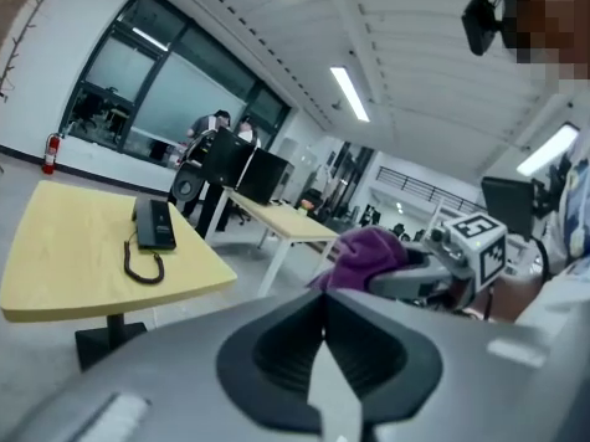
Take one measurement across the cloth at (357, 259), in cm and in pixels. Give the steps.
Actual span ≈ 6.0 cm
Edges: (343, 234), (369, 280)
Apparent span = √((369 − 343)² + (280 − 234)²) = 53 px
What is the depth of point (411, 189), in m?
5.007
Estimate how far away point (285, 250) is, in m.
1.268
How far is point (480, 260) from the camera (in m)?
0.166
